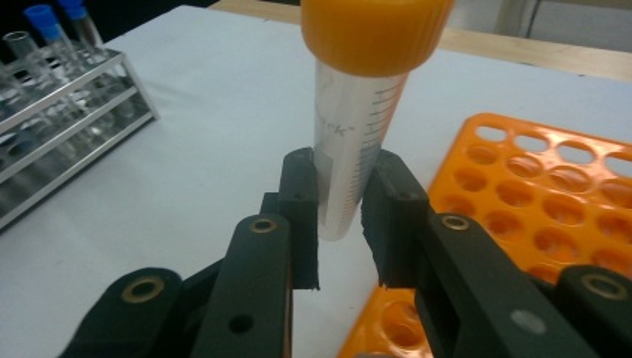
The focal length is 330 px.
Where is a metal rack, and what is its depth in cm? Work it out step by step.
Location: (42, 160)
Opposite edges: (34, 101), (81, 168)
Apparent span = √((81 − 34)² + (168 − 101)²) = 82 px
True span ≈ 6.4 cm
Depth = focal length × true span ÷ apparent span = 330 × 6.4 ÷ 82 = 25.8 cm
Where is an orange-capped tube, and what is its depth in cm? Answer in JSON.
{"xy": [371, 38], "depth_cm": 4.8}
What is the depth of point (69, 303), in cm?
21.1
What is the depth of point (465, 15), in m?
1.95
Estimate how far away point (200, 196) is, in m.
0.26
